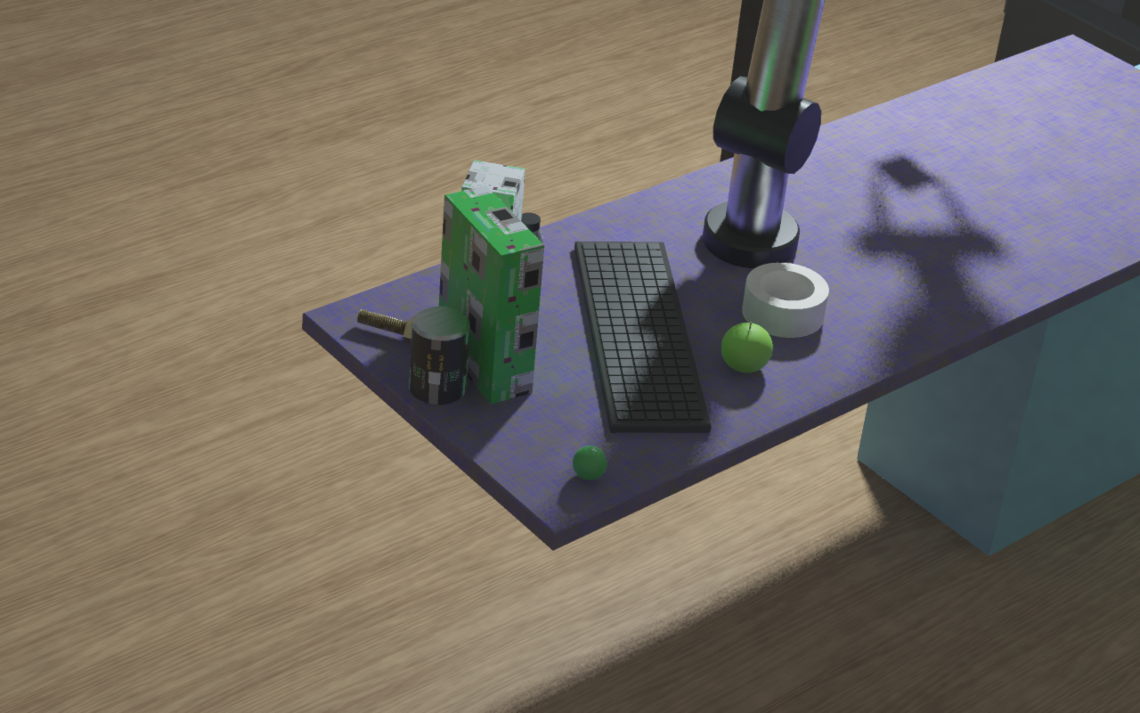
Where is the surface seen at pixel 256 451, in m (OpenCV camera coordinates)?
(-0.560, 0.169, 3.806)

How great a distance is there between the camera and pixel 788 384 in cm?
284.5

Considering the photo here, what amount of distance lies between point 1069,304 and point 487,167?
89.3 cm

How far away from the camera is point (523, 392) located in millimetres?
2776

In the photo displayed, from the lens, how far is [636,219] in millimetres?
3154

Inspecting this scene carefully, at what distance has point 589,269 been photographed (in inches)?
118.26

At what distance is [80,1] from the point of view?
5.16m

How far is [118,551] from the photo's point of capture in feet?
11.69

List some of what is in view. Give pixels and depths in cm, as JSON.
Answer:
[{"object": "ball", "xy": [590, 463], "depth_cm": 262.0}]

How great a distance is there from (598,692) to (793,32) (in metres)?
1.11

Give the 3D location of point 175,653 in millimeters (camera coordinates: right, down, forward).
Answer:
(-625, 470, 3377)

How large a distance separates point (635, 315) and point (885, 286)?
39.1 cm

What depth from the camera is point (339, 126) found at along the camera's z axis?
4766 mm

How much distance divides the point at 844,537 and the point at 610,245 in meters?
0.93

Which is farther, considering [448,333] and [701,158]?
[701,158]

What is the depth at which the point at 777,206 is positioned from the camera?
10.013 feet

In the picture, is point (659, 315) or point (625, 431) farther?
point (659, 315)
